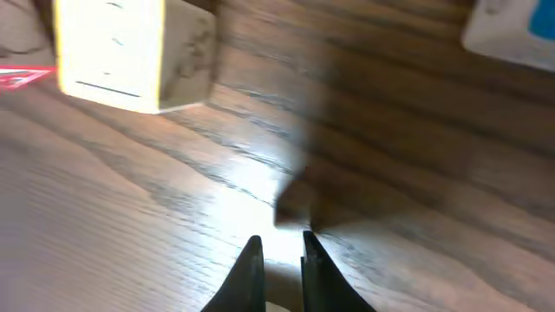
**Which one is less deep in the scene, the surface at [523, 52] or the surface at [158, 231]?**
The surface at [523, 52].

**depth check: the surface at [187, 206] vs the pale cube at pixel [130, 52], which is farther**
The surface at [187, 206].

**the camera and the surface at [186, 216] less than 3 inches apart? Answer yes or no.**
No.

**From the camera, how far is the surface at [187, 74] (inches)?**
3 inches.

